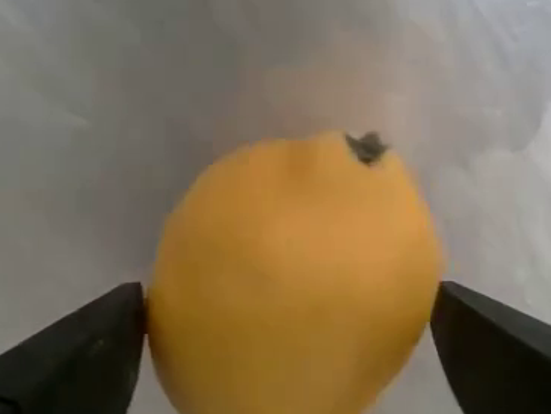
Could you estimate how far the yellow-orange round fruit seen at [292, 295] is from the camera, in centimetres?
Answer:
About 9.0 cm.
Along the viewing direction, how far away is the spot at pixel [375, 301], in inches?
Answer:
The camera is 3.7 in from the spot at pixel [375, 301].
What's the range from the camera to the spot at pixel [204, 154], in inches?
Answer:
The depth is 4.9 in.
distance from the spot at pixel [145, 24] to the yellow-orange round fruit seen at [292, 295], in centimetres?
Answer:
About 6.9 cm apart.
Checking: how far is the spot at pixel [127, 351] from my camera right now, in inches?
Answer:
Maybe 3.6 in.
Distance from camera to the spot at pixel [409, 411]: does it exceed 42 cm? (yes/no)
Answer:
no
